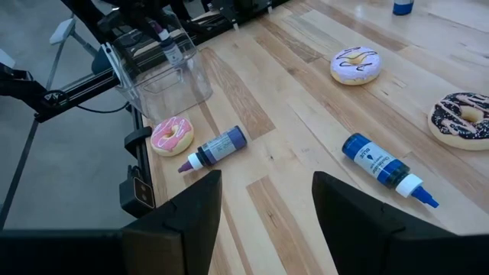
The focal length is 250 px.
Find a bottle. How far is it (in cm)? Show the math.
Location: (386, 168)
Edges: (384, 184), (400, 161)
Apparent size = sqrt((400 - 384)^2 + (184 - 161)^2) = 28 px
Real size ≈ 3.3 cm
Distance from the camera = focal length * real size / apparent size = 250 * 3.3 / 28 = 29.5 cm
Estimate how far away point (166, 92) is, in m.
0.474
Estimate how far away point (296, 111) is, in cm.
43.2
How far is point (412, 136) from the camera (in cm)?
34.3
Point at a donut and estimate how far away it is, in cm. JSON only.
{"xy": [459, 114], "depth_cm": 31.4}
